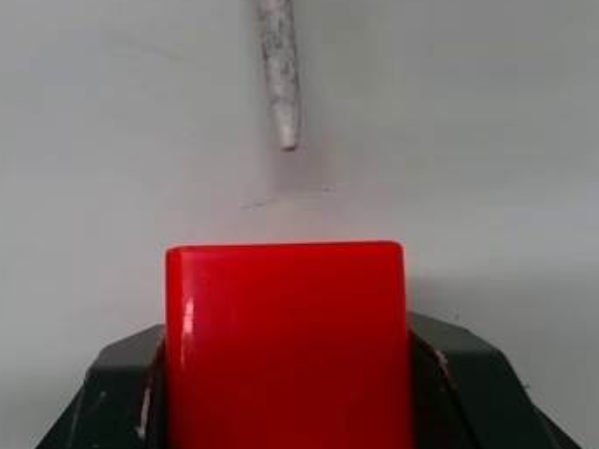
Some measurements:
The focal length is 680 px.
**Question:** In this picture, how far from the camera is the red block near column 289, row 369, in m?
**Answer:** Approximately 0.080 m.

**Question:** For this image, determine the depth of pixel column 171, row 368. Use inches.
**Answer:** Approximately 3.1 in.

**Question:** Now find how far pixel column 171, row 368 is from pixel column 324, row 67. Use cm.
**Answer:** Approximately 5.5 cm.

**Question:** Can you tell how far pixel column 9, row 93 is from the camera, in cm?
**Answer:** Approximately 10.6 cm.

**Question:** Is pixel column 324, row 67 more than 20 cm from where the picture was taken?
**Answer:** Nope.

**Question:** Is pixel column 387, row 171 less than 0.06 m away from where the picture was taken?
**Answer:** Nope.

